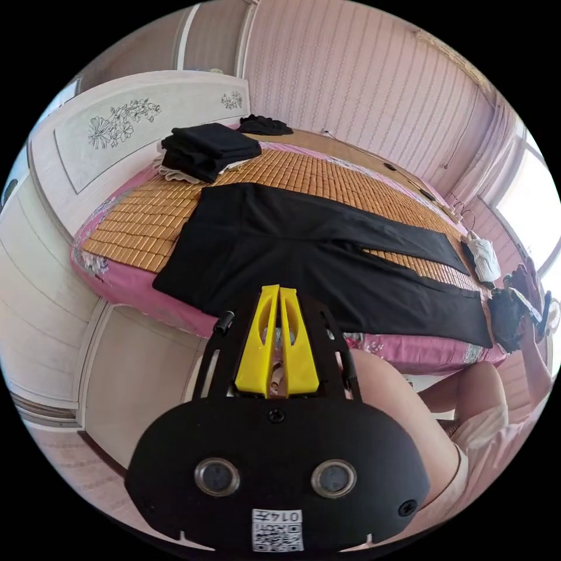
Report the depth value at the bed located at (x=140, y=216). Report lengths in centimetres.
34 cm
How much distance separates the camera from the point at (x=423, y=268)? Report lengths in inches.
17 in
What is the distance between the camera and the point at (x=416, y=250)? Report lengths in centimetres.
45 cm
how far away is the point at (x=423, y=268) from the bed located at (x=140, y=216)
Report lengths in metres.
0.88 m
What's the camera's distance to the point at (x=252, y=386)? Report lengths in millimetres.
60 mm
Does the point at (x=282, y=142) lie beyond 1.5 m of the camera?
no
